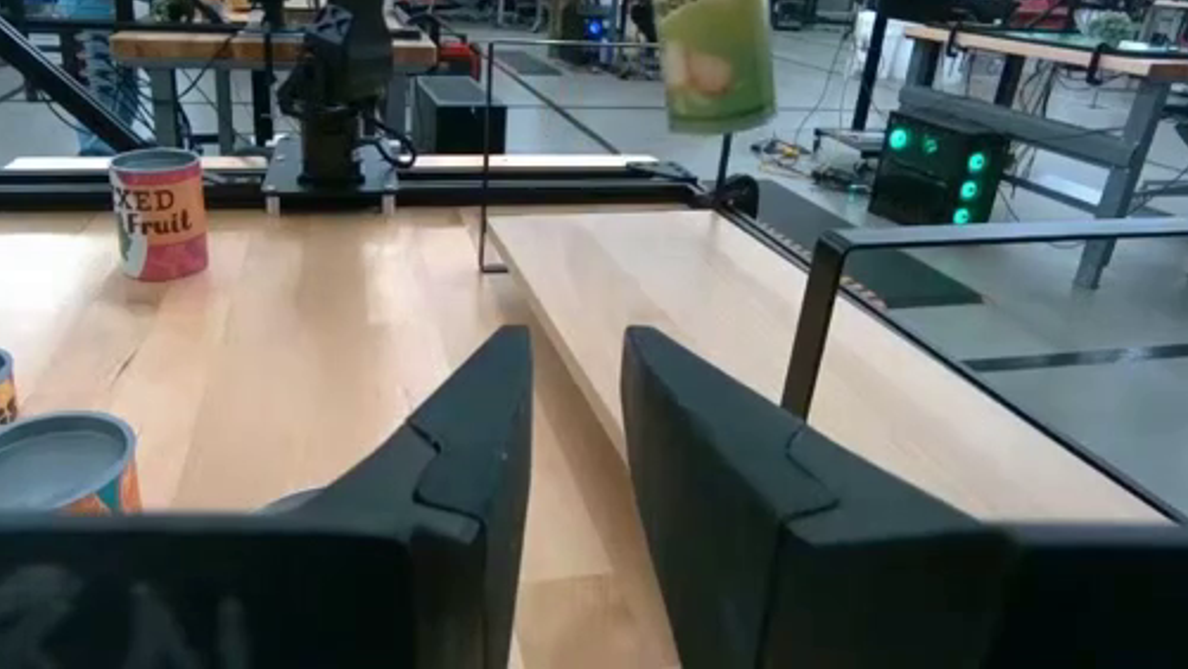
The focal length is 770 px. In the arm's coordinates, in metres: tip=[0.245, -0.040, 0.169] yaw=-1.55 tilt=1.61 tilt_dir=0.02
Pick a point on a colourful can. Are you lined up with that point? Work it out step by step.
Colourful can: pixel (50, 466)
Spot straight below the gripper: below the picture
Error right in the picture: about -0.179 m
Error up in the picture: about 0.148 m
Picture right, in the arm's axes = (cos(yaw), sin(yaw)) = (cos(-1.55), sin(-1.55)) = (0.021, -1.000)
Picture up, in the arm's axes = (-sin(yaw), cos(yaw)) = (1.000, 0.021)
Move = error right * picture right + error up * picture up = -0.179 * (0.021, -1.000) + 0.148 * (1.000, 0.021) = (0.144, 0.182) m
Target = tip + move = (0.245, -0.040) + (0.144, 0.182) = (0.389, 0.142) m
Length of the move = sqrt(0.144^2 + 0.182^2) = 0.232 m
Lined up (within 0.02 m)? 0.232 >= 0.02, so no
